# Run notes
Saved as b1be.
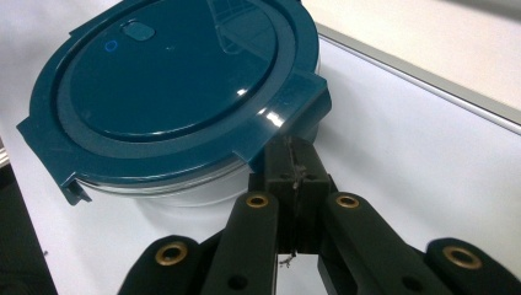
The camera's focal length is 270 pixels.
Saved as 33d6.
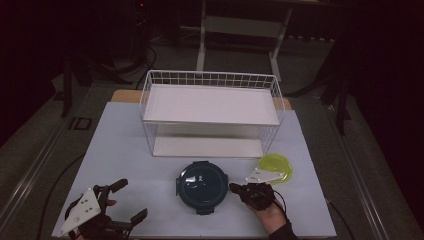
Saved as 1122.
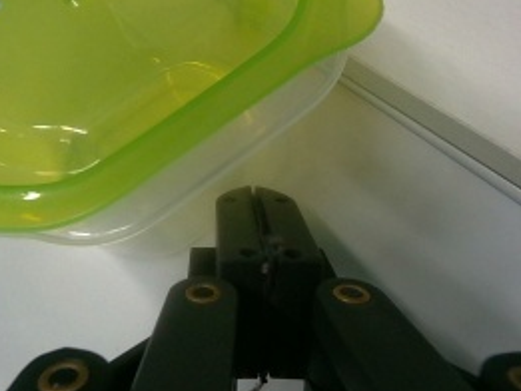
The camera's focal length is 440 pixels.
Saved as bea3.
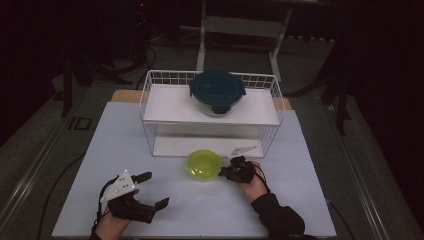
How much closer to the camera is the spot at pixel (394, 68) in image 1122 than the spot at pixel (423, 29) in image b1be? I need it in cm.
7.1cm
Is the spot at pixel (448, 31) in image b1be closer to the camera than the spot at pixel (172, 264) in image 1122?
no
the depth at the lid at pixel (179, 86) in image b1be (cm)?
11.6cm
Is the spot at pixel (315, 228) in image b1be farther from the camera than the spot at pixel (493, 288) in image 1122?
no
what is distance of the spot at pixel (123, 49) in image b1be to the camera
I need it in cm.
14.6cm
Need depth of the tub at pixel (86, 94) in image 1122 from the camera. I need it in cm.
14.8cm
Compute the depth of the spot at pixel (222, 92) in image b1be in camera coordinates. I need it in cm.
10.8cm
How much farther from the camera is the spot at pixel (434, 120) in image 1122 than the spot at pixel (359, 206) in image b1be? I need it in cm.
5.3cm
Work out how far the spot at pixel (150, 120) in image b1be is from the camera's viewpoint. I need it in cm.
10.5cm
